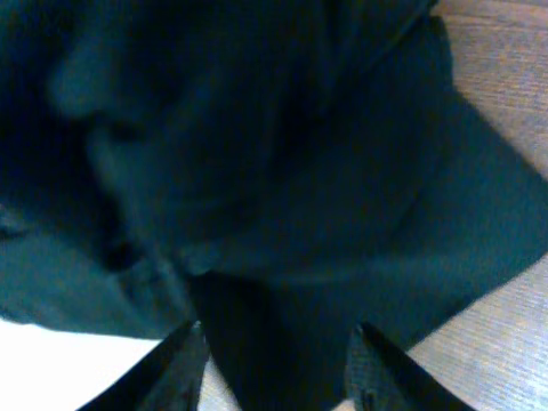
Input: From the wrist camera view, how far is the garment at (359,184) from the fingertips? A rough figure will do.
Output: 3 in
